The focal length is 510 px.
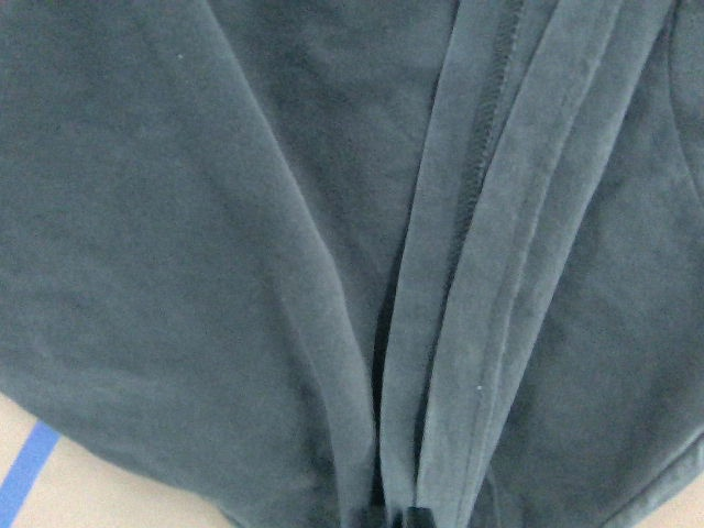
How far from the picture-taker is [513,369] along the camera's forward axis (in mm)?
166

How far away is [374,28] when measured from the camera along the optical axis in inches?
6.71

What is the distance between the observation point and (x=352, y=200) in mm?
173

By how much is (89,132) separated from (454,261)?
0.429 ft

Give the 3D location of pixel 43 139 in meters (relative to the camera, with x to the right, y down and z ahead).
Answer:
(-0.105, -0.042, 0.172)

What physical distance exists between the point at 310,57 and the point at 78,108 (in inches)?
3.18

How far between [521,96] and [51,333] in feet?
0.564

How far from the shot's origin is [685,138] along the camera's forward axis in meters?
0.176

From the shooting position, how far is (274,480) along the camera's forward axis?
16.7 cm

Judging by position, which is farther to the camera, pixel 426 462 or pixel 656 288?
pixel 656 288

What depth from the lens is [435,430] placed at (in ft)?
0.521

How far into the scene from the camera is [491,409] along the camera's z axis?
16.1cm

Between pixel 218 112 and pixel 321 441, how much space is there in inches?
4.49

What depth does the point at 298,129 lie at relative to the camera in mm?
174

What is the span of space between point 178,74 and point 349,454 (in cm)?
13.6

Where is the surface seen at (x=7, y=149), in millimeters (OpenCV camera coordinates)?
(-116, -38, 170)

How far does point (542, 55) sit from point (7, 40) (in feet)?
0.581

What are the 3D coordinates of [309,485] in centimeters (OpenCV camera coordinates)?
(-1.4, 7.3, 16.7)

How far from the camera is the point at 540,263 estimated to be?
0.167 metres
